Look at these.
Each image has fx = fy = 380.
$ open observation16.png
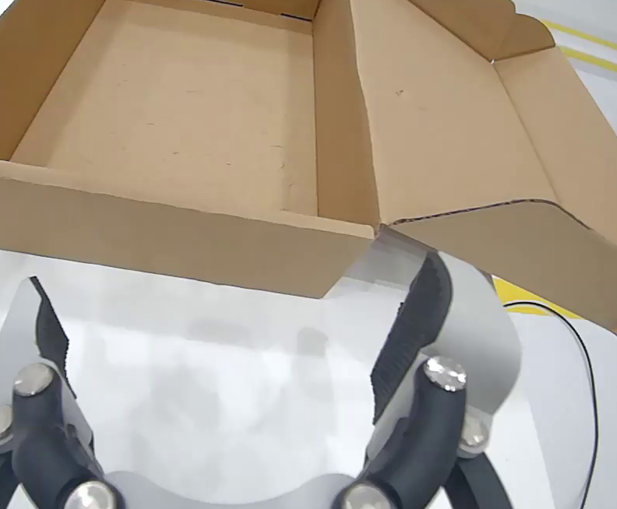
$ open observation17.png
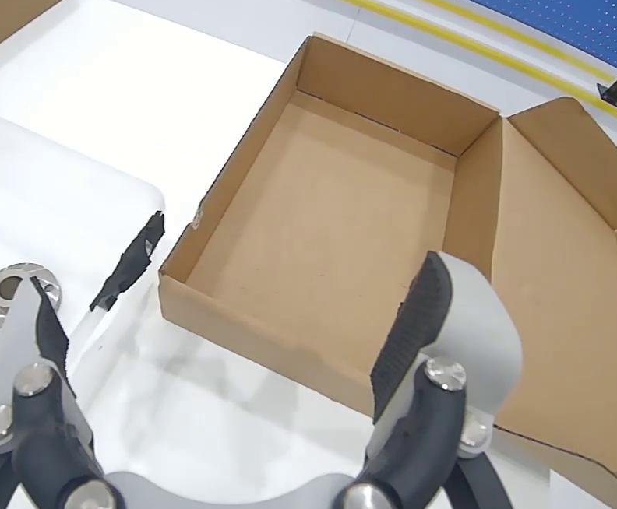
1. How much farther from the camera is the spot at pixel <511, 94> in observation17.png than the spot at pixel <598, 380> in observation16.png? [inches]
22.9 inches
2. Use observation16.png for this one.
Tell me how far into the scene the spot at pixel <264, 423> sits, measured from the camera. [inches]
7.1 inches
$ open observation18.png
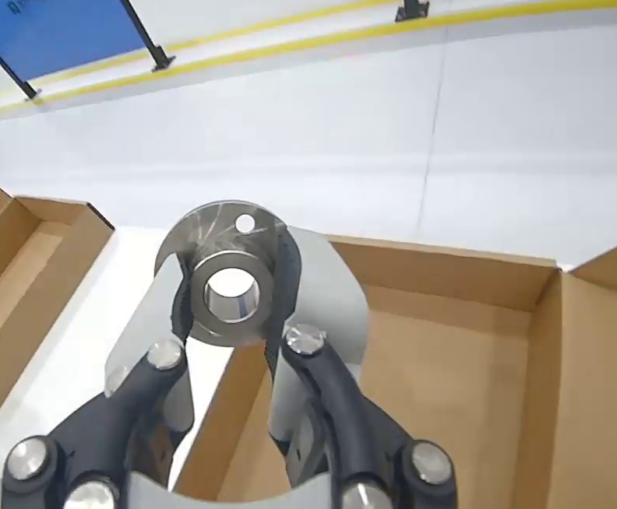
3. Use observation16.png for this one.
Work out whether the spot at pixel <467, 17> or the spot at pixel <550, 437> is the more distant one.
the spot at pixel <550, 437>
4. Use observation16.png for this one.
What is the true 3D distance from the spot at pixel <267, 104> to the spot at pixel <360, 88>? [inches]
3.8 inches
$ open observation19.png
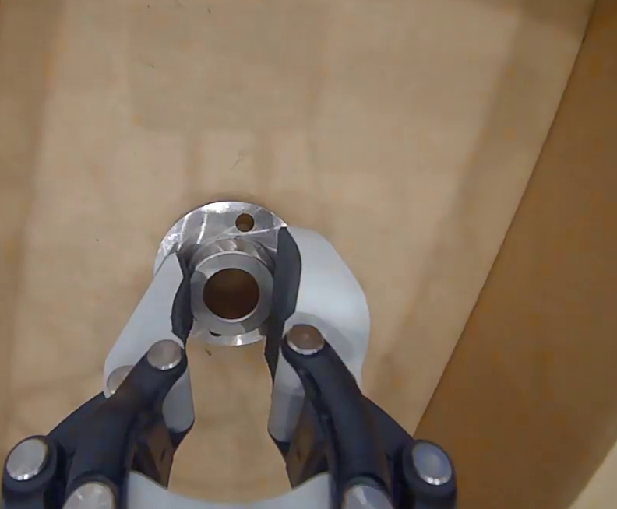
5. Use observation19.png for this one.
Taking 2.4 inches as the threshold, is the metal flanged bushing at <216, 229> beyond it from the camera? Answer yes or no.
yes
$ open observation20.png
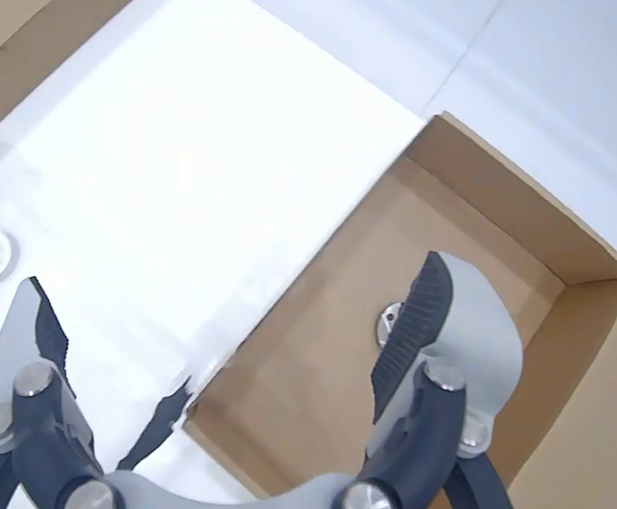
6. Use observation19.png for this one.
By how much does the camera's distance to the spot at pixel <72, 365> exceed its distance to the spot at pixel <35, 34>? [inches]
1.4 inches
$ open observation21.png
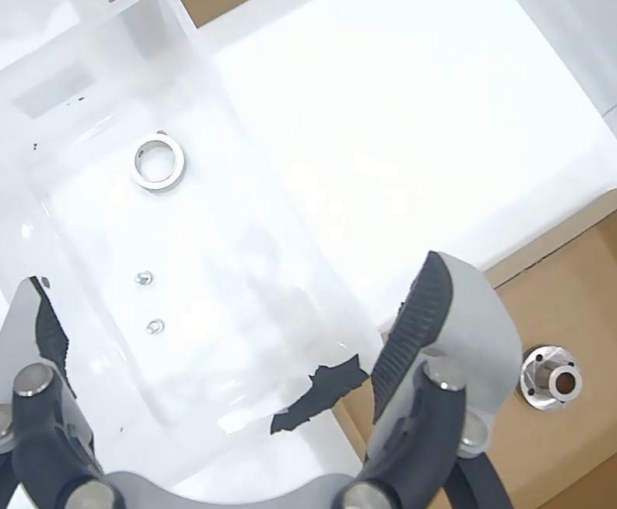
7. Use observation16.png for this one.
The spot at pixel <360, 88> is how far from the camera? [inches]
8.8 inches
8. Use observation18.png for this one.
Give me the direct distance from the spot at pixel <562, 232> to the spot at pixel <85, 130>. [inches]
86.2 inches
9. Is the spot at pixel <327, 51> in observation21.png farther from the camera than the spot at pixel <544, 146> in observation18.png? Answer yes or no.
no
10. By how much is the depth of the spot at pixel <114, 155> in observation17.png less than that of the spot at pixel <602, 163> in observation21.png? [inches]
2.1 inches
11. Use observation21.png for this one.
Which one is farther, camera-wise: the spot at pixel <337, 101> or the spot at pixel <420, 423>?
the spot at pixel <337, 101>
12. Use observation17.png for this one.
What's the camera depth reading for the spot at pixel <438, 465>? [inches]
2.8 inches
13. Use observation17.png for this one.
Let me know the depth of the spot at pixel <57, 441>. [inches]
2.5 inches
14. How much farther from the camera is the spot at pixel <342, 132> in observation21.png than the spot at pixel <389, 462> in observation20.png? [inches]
11.1 inches
